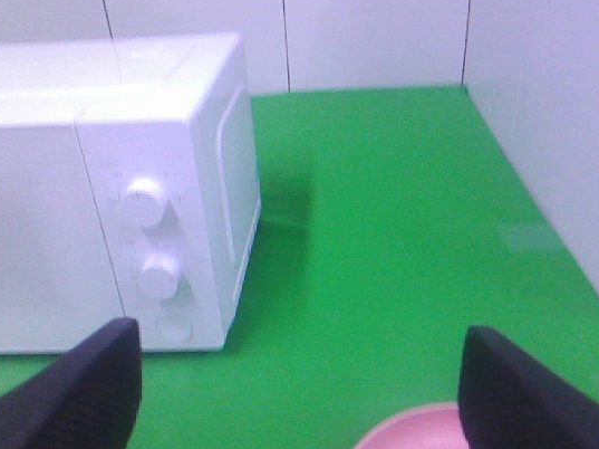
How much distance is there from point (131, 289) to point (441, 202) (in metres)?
0.45

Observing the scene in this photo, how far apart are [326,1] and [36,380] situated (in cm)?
109.8

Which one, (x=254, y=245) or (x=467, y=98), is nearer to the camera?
(x=254, y=245)

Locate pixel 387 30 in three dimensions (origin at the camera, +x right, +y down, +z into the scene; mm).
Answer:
(176, -386, 1107)

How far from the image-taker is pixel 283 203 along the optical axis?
81.3cm

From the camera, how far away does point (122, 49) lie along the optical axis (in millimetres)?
626

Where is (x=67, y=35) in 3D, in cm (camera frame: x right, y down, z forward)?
(-46.4, -37.9, 112.7)

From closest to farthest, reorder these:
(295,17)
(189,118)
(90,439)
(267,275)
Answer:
(90,439)
(189,118)
(267,275)
(295,17)

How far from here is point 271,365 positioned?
1.798 ft

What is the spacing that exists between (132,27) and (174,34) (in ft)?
0.27

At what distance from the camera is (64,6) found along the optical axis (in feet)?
3.60

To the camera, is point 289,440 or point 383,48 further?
point 383,48

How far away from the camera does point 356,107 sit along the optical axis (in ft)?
3.65

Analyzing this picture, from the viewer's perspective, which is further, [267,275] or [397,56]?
[397,56]

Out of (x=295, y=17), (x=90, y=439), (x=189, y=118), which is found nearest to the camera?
(x=90, y=439)

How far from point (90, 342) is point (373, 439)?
0.40m

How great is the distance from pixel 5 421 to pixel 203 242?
42.4 centimetres

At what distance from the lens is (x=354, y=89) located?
119.7cm

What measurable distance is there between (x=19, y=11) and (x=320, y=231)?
0.81 metres

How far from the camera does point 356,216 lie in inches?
30.33

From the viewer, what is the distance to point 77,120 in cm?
44.8

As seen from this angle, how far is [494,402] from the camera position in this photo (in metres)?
0.11

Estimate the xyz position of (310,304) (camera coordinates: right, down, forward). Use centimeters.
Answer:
(1.2, 8.9, 62.1)
